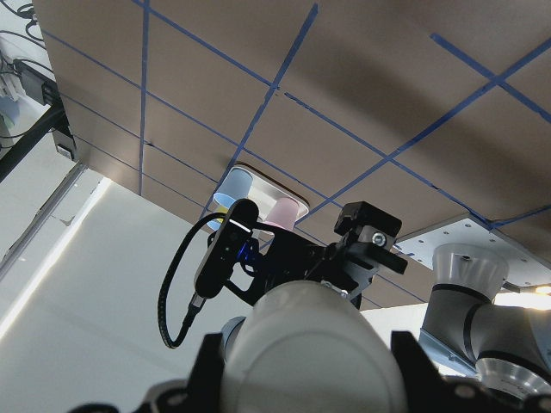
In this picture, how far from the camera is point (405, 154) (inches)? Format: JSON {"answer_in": 27.0}
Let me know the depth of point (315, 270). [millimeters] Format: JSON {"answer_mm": 270}
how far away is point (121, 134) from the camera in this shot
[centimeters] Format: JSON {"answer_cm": 110.3}
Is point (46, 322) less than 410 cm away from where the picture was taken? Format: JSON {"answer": true}
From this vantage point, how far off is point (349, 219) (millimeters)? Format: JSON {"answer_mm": 269}
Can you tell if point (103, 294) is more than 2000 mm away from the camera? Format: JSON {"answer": true}
